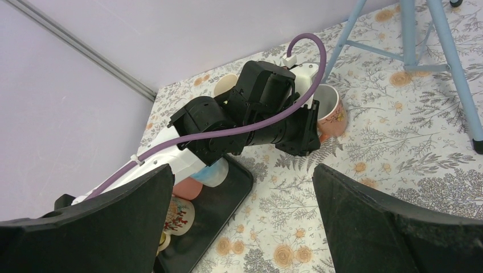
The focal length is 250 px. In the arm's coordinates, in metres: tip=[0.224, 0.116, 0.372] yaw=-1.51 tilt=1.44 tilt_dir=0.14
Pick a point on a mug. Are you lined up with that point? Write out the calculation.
Mug: at (332, 120)
Where the gripper would land if lowered straight down: (358, 244)
Gap right in the image ≈ 0.015 m (measured in the arm's xy plane; from this camera angle, the point appears left of the landing spot)
Gap up in the image ≈ 0.200 m
Image right, in the arm's axes = (cos(yaw), sin(yaw)) = (cos(-1.51), sin(-1.51)) = (0.061, -0.998)
Image up, in the arm's axes = (-sin(yaw), cos(yaw)) = (0.998, 0.061)
Move = gap right × image right + gap up × image up = 0.015 × (0.061, -0.998) + 0.200 × (0.998, 0.061) = (0.201, -0.003) m
Target = tip + move = (0.224, 0.116) + (0.201, -0.003) = (0.425, 0.113) m
Distance to move = √(0.201² + (-0.003)²) = 0.201 m
Lined up (within 0.02 m)? 0.201 ≥ 0.02, so no
